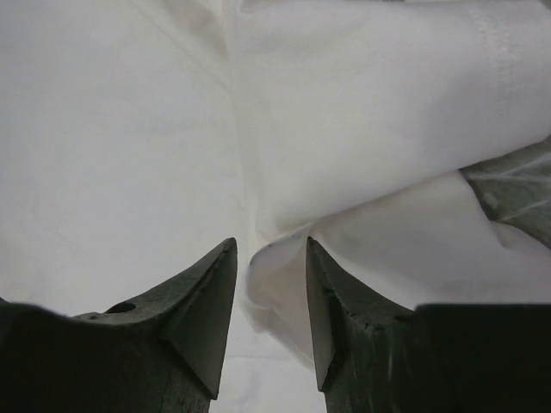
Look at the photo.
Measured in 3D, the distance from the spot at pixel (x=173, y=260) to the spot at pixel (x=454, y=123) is 21 centimeters.
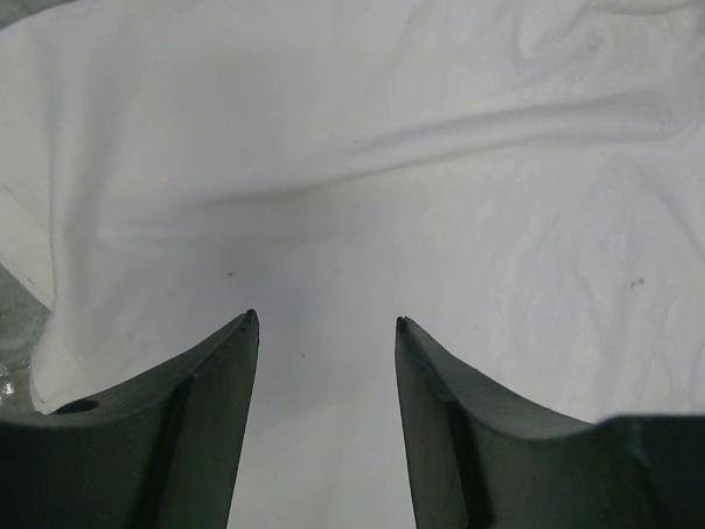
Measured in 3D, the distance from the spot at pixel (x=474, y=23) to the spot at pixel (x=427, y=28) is 4 centimeters.
